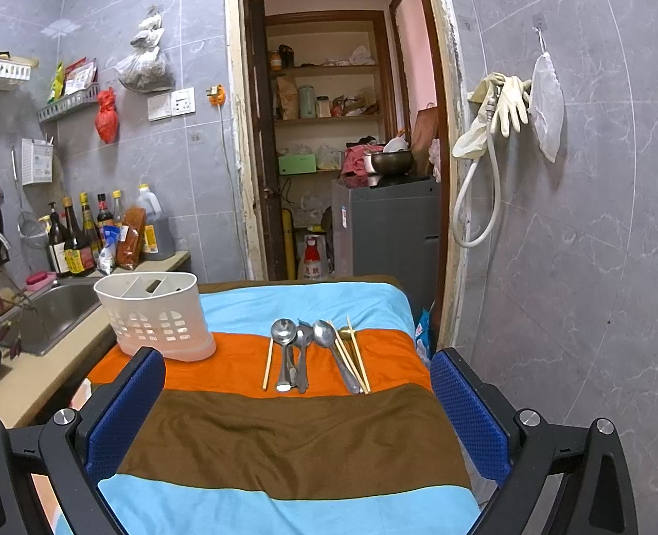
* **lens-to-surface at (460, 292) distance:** 113 centimeters
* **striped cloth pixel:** (298, 438)
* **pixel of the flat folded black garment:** Can't see any flat folded black garment
